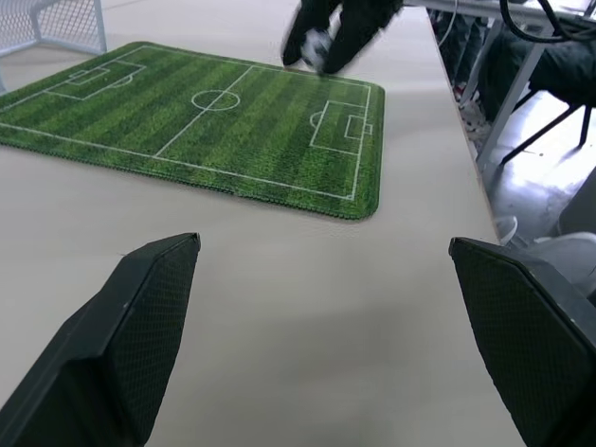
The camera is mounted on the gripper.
- Where in the image can you see the mat?
- x=194, y=118
- How long would a straight line from the surface at x=380, y=411 to the surface at x=261, y=158 be? Answer in a sentence.
- The distance is about 14.1 cm.
- What's the camera's distance to the surface at x=163, y=190? Tell me briefly.
- Roughly 17.8 cm.
